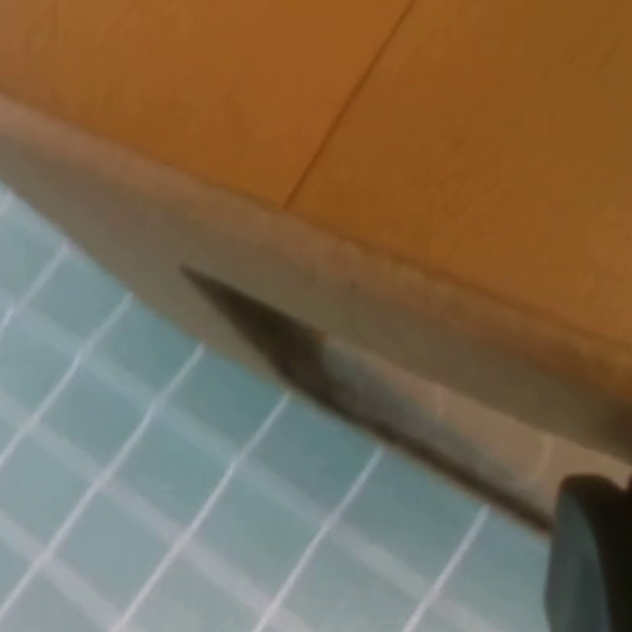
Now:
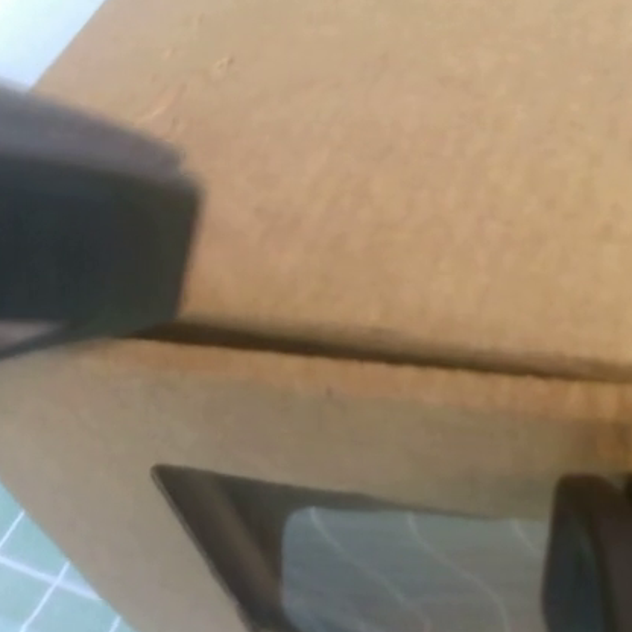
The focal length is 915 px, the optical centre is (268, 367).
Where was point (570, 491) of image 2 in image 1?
on the gripper
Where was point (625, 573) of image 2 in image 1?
on the gripper
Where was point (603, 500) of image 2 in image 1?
on the gripper
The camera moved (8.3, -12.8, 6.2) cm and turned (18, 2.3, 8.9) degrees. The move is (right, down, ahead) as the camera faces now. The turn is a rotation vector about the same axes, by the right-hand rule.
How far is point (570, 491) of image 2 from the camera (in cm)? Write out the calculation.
Match in image 1: it moves with the camera, so can't triangulate
Estimated depth ≈ 10.9 cm
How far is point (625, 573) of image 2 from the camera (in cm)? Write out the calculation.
Match in image 1: it moves with the camera, so can't triangulate
Estimated depth ≈ 8.9 cm
